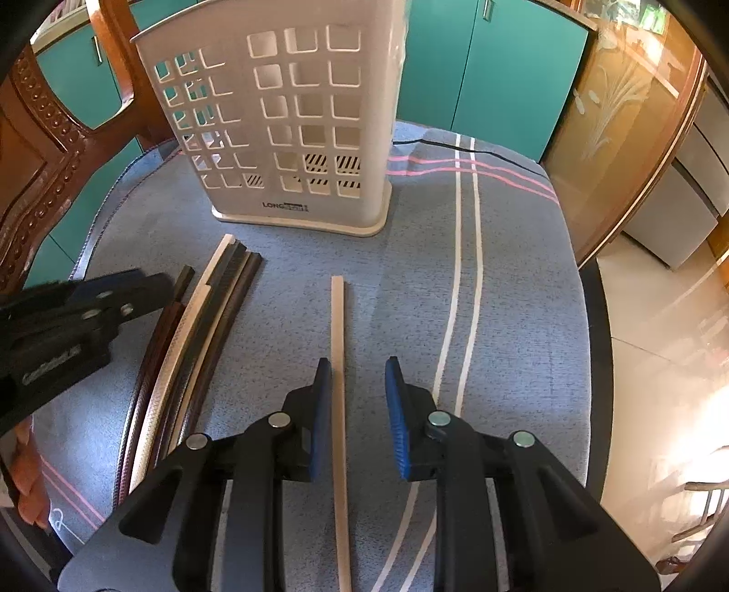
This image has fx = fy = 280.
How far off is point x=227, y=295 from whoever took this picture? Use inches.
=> 6.0in
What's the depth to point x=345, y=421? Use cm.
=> 12.2cm
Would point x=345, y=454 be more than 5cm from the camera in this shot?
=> yes
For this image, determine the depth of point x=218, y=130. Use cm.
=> 12.0cm
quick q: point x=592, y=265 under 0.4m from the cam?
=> no
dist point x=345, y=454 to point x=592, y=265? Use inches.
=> 41.7in
